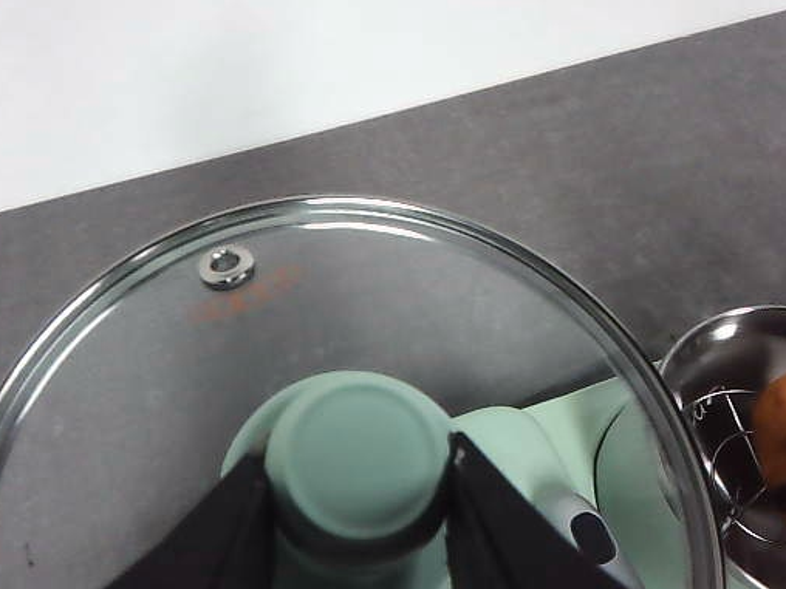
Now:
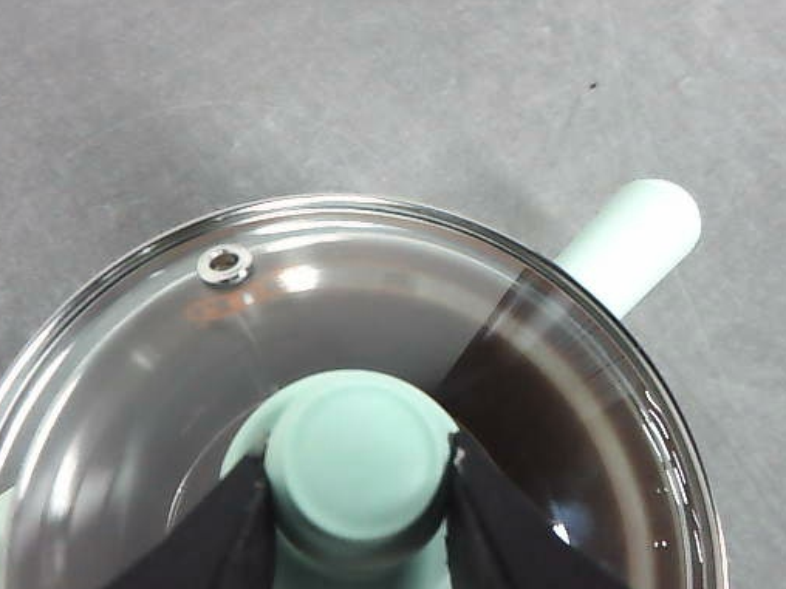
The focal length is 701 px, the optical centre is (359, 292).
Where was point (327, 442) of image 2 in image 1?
moved
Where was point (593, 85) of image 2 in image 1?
out of view
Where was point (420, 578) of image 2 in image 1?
moved
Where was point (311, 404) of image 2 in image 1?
moved
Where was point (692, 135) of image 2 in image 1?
out of view
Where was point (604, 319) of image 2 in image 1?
moved
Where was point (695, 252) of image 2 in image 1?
out of view
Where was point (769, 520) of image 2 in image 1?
out of view
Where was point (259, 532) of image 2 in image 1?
on the gripper
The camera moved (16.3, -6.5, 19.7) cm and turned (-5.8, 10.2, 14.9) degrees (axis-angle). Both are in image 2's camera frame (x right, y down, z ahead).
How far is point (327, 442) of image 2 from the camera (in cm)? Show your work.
Match in image 1: it moved, so can't triangulate
Depth ~ 11.2 cm
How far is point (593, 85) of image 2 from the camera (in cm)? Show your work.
Match in image 1: out of view, so can't triangulate
Depth ~ 42.0 cm
